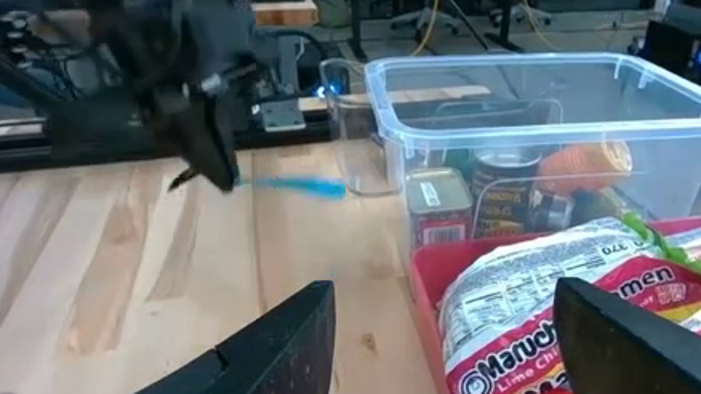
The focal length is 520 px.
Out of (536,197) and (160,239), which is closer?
(536,197)

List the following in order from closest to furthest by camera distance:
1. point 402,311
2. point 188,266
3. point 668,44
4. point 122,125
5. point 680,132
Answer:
point 680,132, point 122,125, point 402,311, point 188,266, point 668,44

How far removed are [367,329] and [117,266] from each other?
0.232 m

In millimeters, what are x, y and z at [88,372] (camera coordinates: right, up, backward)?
(-173, -118, -363)

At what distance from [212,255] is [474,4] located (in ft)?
15.534

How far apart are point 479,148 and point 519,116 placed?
191 mm

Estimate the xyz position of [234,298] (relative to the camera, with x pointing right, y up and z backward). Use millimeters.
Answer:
(-90, -81, -423)

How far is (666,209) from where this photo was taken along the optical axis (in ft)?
1.226

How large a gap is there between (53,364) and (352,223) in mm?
266

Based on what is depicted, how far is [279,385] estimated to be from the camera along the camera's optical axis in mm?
73

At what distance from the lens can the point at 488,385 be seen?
0.722 ft

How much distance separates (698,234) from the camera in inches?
11.06

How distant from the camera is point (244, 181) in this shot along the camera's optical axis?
0.608 meters

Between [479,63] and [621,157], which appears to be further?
[479,63]

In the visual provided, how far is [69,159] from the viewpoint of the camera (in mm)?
662

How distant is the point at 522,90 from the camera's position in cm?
47.8

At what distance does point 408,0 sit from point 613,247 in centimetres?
475.8

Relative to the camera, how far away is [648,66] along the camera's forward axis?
1.476 ft

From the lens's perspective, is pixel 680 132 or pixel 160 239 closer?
pixel 680 132

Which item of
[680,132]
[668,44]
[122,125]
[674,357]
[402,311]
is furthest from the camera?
[668,44]

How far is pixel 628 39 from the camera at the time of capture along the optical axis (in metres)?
4.081

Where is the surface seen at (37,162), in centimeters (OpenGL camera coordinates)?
(-36.3, 3.9, -65.5)

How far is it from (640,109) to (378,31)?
4548 mm
